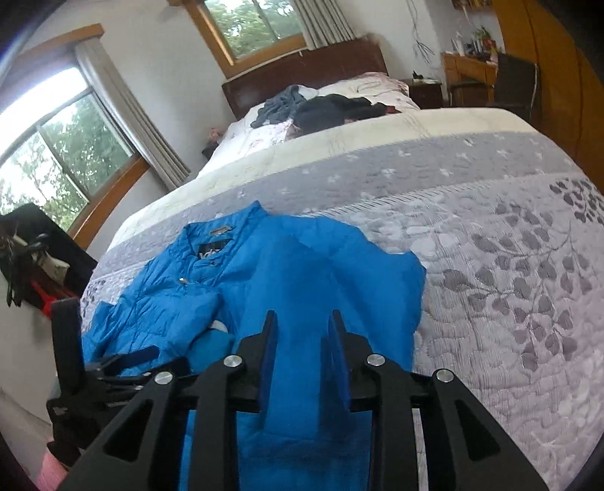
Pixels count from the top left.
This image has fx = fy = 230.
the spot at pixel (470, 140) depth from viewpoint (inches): 11
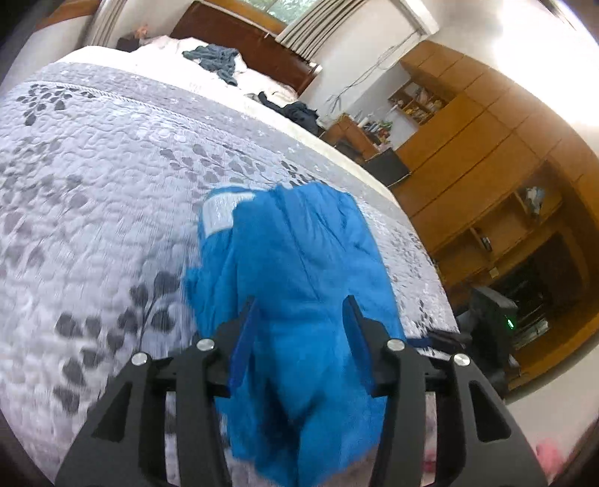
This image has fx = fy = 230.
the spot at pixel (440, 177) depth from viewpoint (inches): 67
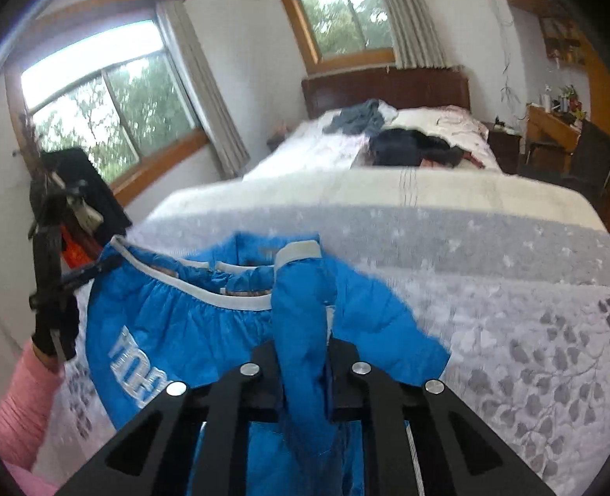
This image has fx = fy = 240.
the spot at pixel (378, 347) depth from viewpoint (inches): 8
